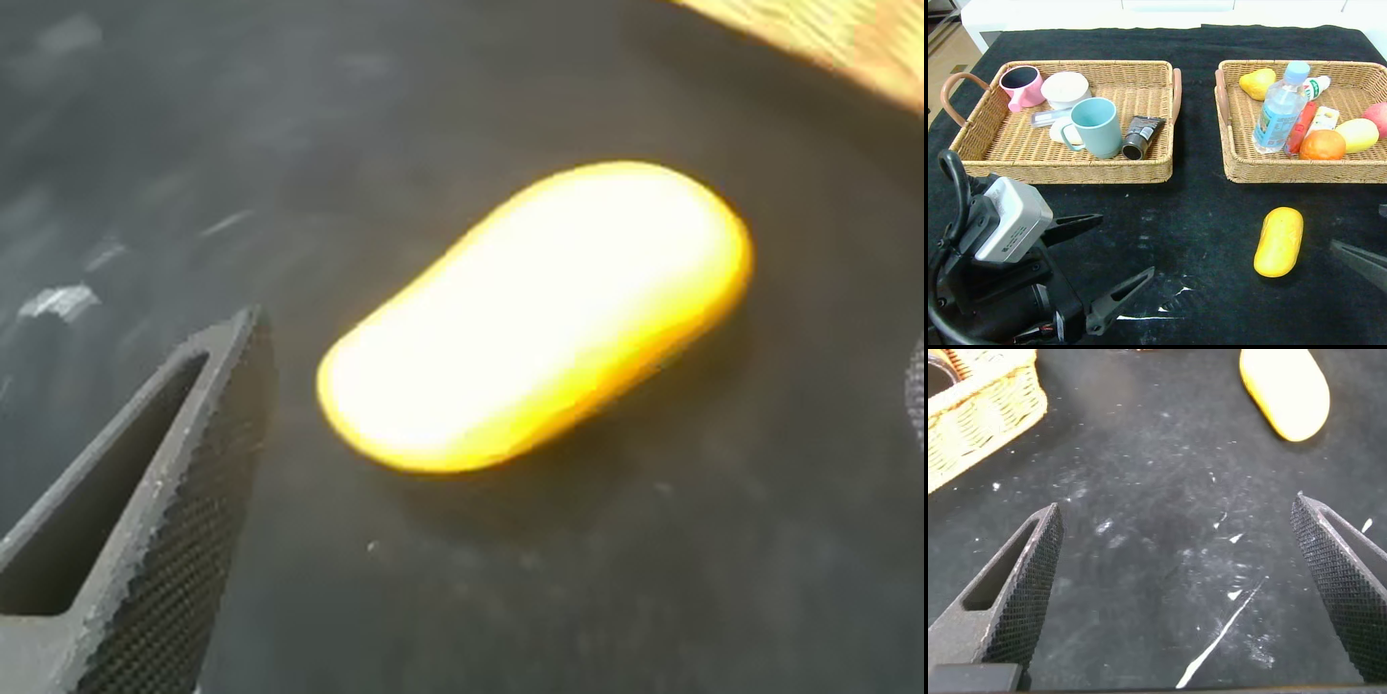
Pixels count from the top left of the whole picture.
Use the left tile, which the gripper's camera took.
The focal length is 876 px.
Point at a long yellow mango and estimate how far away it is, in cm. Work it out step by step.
Location: (538, 313)
Edges: (367, 454), (707, 187)
Apparent span = √((707 - 367)² + (454 - 187)²) = 432 px
Real span ≈ 11.7 cm
Distance from the camera = focal length × real span / apparent span = 876 × 11.7 / 432 = 23.7 cm
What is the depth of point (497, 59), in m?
0.29
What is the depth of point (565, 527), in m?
0.26
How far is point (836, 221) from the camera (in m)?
0.26
